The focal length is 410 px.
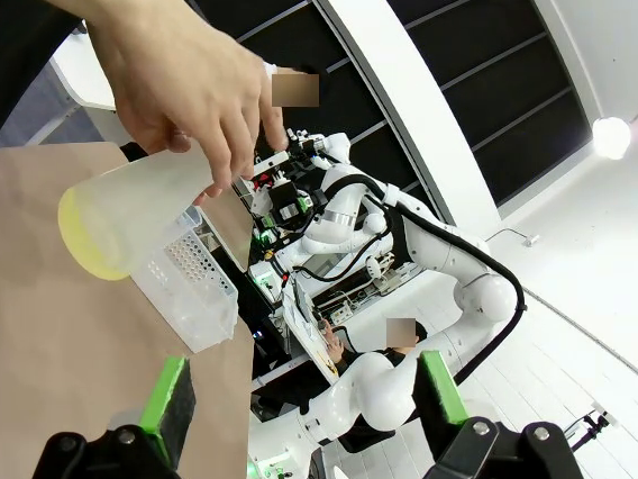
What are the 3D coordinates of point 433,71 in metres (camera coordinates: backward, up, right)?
(-4.336, 1.951, 1.333)

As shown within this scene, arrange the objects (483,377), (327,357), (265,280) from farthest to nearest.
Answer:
1. (483,377)
2. (327,357)
3. (265,280)

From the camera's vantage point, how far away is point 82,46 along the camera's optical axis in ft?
3.239

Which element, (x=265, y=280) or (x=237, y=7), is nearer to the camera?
(x=265, y=280)

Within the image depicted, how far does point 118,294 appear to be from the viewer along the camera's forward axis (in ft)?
1.758

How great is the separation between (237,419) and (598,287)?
341.5 cm

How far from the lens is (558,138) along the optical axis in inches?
188.46

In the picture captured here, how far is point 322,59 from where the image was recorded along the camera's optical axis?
4234mm

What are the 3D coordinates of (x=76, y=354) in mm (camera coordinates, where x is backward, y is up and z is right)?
(-378, -125, -264)

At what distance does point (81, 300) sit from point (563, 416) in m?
2.775

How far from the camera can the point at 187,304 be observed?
0.618 metres

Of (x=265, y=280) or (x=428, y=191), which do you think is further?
(x=428, y=191)

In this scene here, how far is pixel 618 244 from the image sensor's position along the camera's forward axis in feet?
10.317

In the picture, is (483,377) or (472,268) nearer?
(472,268)

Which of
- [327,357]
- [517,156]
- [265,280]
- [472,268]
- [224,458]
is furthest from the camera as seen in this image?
[517,156]

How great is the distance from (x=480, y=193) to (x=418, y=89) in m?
1.440

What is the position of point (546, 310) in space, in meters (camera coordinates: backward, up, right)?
(-3.122, -0.605, 1.982)

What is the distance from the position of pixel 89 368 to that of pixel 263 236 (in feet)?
7.437

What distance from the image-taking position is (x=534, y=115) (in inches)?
183.24

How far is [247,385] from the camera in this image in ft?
2.573

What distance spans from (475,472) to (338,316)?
17.523 feet

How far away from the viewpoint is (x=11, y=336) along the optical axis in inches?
11.74

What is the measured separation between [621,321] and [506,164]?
2787 millimetres
